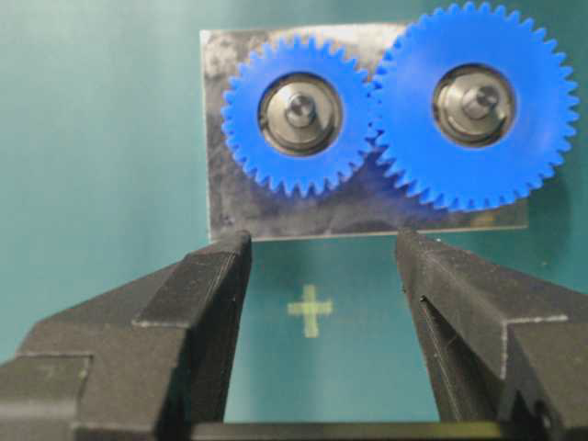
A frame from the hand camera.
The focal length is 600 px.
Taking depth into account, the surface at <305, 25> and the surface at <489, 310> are 0.247 metres apart.
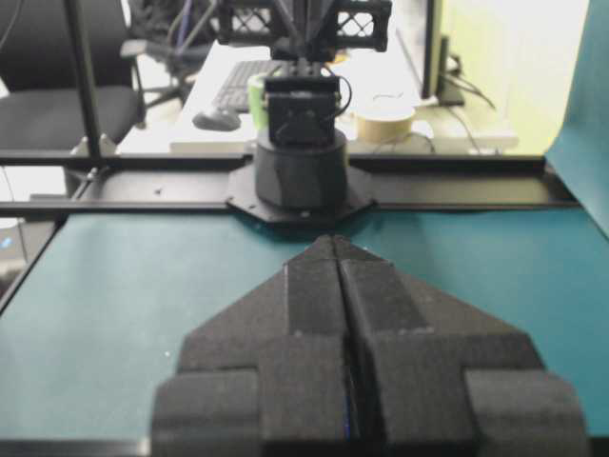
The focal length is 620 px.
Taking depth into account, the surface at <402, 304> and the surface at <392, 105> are 0.975 metres apart.
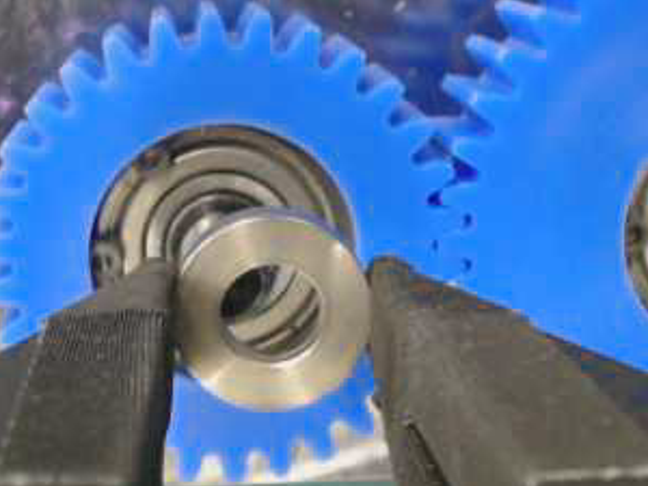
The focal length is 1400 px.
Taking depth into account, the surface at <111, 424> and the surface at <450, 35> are 0.133 metres apart.
